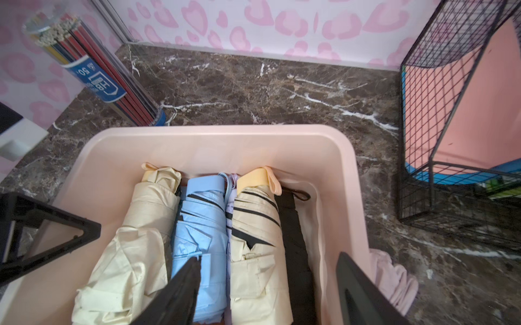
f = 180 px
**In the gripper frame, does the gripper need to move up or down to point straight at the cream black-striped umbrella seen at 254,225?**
down

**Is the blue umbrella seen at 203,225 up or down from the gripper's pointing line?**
down

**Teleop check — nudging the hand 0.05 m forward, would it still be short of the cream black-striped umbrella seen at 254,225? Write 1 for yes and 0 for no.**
1

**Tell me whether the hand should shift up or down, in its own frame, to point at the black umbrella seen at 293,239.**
down

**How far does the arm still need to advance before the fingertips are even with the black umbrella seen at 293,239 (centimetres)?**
10.5 cm

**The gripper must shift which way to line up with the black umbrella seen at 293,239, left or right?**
right

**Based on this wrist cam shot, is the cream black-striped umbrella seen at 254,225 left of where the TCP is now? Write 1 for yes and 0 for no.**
1

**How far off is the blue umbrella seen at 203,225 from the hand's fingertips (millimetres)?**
140 mm

